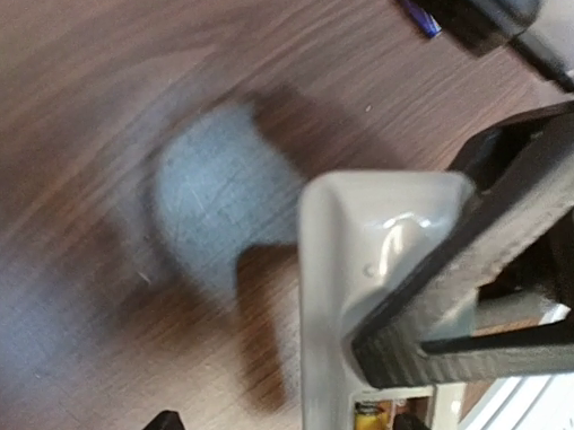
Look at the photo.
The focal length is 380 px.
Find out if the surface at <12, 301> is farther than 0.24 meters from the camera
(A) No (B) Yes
A
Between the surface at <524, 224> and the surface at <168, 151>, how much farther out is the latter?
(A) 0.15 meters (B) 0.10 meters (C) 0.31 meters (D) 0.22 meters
B
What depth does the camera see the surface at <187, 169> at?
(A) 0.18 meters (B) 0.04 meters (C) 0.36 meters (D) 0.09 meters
A
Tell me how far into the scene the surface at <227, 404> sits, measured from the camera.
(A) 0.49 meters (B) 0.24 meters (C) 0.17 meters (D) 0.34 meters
C
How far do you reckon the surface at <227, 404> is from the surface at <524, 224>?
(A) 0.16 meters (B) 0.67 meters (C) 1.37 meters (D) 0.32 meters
A
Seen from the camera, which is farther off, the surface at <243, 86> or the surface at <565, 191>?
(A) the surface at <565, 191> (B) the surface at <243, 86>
B
